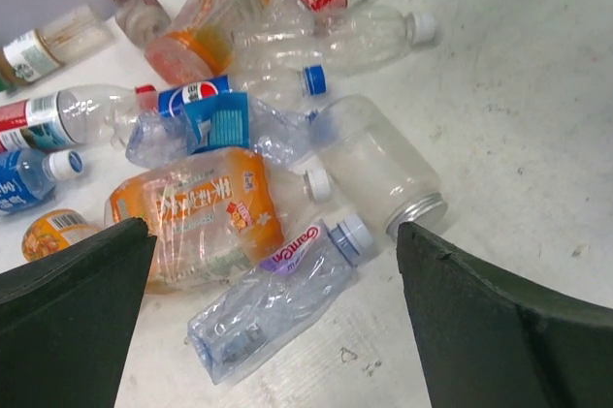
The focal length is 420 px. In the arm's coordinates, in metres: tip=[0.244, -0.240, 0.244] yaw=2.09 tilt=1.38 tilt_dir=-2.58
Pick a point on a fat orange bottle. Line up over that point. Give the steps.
Fat orange bottle: pixel (189, 54)
Where the gripper would land: (335, 329)
Error right in the picture ≈ -0.131 m
Error up in the picture ≈ 0.263 m
Picture right, in the arm's axes = (cos(yaw), sin(yaw)) = (cos(2.09), sin(2.09)) = (-0.496, 0.868)
Picture up, in the arm's axes = (-sin(yaw), cos(yaw)) = (-0.868, -0.496)
Move = error right × picture right + error up × picture up = -0.131 × (-0.496, 0.868) + 0.263 × (-0.868, -0.496) = (-0.163, -0.244) m
New position = tip + move = (0.244, -0.240) + (-0.163, -0.244) = (0.081, -0.484) m
Distance to move = √((-0.163)² + (-0.244)²) = 0.293 m
Already lined up (within 0.02 m)? 0.293 ≥ 0.02, so no
